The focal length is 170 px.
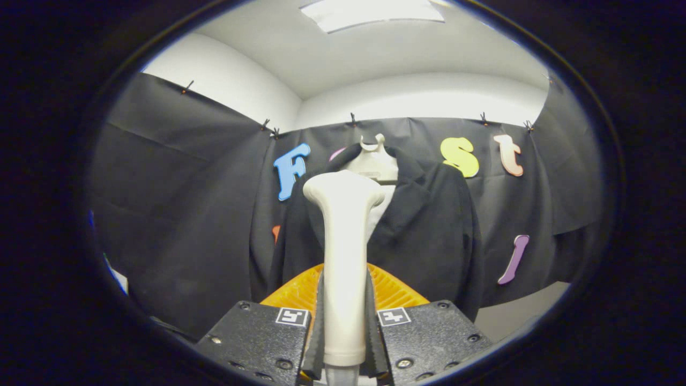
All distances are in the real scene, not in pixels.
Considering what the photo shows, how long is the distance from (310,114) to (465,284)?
1934mm

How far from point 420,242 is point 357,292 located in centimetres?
20.3

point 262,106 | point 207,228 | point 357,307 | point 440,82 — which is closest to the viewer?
point 357,307

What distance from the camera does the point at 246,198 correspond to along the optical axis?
33.05 inches

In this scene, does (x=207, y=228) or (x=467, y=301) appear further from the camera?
(x=207, y=228)

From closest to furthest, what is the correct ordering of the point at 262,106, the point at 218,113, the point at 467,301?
the point at 467,301 → the point at 218,113 → the point at 262,106

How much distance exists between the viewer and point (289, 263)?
1.038 ft

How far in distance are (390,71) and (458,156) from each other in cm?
145.3

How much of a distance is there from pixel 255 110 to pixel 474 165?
177.1cm

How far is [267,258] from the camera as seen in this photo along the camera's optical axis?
2.559 ft

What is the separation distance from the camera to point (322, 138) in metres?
1.00

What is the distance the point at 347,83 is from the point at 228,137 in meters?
1.57

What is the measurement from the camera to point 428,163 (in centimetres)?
33.0

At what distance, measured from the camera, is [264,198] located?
90.0cm

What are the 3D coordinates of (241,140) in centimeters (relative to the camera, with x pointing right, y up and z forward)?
(-63.6, 37.6, 84.3)

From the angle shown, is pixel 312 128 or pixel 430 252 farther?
pixel 312 128

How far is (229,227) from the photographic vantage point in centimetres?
70.0

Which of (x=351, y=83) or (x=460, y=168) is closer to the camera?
(x=460, y=168)

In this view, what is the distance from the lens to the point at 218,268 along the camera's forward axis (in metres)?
0.57

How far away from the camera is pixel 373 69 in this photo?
134.0 cm

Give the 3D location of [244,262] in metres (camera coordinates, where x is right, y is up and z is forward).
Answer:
(-0.546, -0.409, 0.723)

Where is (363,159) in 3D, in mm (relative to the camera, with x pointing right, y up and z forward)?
(35, 93, 381)

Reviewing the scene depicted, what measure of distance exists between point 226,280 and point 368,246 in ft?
2.67
